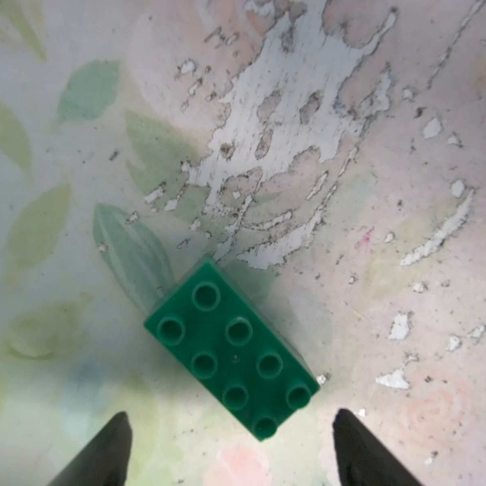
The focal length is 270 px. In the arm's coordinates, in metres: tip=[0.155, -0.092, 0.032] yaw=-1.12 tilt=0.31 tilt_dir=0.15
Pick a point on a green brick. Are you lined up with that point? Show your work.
Green brick: pixel (231, 358)
Spot straight below the gripper: (232, 414)
Gap right in the image ≈ -0.001 m
Gap up in the image ≈ 0.019 m
Image right, in the arm's axes = (cos(yaw), sin(yaw)) = (cos(-1.12), sin(-1.12)) = (0.436, -0.900)
Image up, in the arm's axes = (-sin(yaw), cos(yaw)) = (0.900, 0.436)
Move = gap right × image right + gap up × image up = -0.001 × (0.436, -0.900) + 0.019 × (0.900, 0.436) = (0.017, 0.009) m
Goal = tip + move = (0.155, -0.092) + (0.017, 0.009) = (0.172, -0.083) m
Distance to move = √(0.017² + 0.009²) = 0.019 m
Lined up (within 0.02 m)? 0.019 < 0.02, so yes
